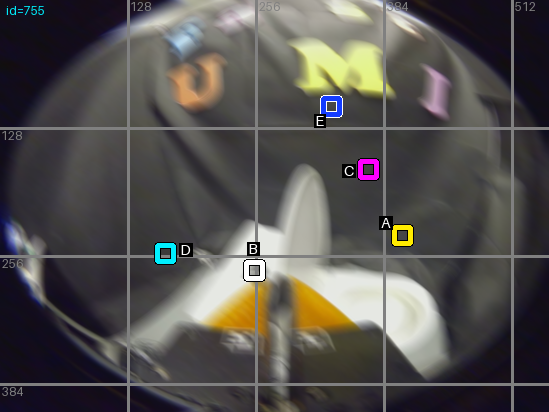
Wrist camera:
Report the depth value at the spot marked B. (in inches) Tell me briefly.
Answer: Depth: 16.2 inches.
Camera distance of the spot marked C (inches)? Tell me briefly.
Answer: Looks like 31.0 inches.
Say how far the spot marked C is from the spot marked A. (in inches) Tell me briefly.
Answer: 20.6 inches or so.
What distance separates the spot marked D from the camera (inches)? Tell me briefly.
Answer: It's about 40.1 inches away.
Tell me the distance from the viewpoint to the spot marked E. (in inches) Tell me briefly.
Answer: The camera is 25.8 inches from the spot marked E.
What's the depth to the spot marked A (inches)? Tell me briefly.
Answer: The spot marked A sits about 35.3 inches away.
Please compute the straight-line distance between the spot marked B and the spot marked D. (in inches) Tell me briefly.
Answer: Roughly 36.2 inches in a straight line.
